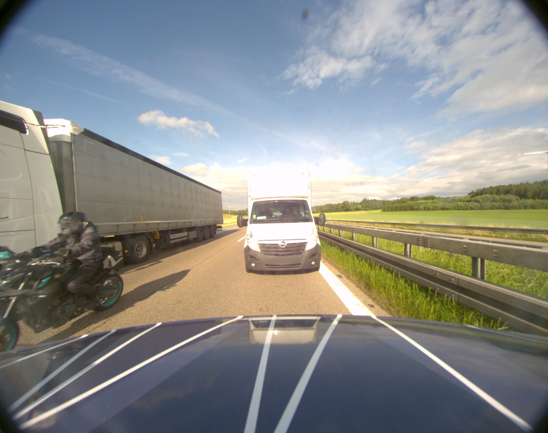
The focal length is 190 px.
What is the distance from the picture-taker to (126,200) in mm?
6286

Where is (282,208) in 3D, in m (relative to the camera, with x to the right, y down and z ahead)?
(0.28, -0.37, 7.11)

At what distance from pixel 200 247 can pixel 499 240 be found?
19.5 m

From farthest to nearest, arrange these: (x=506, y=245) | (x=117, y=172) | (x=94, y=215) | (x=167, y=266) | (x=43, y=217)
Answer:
1. (x=506, y=245)
2. (x=167, y=266)
3. (x=117, y=172)
4. (x=94, y=215)
5. (x=43, y=217)

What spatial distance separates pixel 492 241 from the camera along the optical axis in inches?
490

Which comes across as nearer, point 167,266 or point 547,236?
point 167,266

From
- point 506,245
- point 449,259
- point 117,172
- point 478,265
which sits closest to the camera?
point 478,265

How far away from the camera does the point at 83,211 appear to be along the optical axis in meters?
4.83

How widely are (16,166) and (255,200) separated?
16.0 feet

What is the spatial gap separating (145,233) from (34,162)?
11.8 feet

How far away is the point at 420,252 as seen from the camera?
124 inches

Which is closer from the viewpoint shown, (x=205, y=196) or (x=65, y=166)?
(x=65, y=166)

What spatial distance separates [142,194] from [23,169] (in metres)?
3.26

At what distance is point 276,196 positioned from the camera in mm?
5990

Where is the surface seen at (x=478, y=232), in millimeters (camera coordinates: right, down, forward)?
(16155, 1109, 15274)

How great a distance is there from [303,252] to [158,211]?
6.51 metres

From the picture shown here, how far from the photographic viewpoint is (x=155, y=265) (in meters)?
7.12

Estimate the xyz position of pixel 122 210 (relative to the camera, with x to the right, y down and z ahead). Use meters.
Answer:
(-4.82, -0.25, 6.09)

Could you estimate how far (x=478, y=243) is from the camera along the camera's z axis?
1165cm

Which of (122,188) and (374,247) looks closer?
(374,247)

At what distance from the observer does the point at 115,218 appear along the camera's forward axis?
228 inches

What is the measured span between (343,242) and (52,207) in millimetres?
7905

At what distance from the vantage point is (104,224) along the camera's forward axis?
559 centimetres
